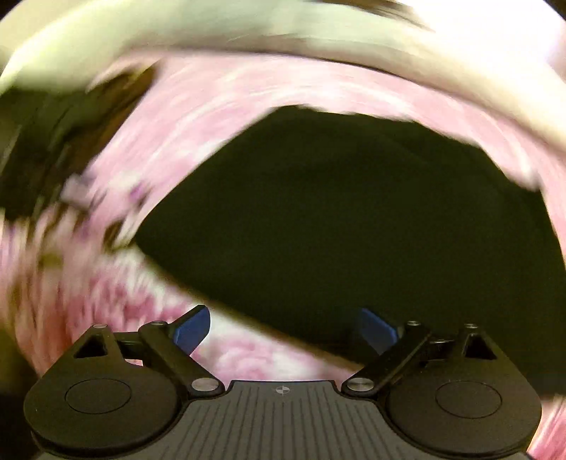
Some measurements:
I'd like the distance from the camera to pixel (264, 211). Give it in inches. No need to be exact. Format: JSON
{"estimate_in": 11}
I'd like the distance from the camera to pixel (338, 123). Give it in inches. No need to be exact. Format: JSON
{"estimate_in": 13}
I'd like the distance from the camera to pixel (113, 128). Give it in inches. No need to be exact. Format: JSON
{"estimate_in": 17}
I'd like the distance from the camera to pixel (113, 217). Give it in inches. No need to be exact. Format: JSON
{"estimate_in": 13}
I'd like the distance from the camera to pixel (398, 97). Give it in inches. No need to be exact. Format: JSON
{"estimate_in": 16}
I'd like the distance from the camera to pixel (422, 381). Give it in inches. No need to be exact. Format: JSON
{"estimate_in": 2}
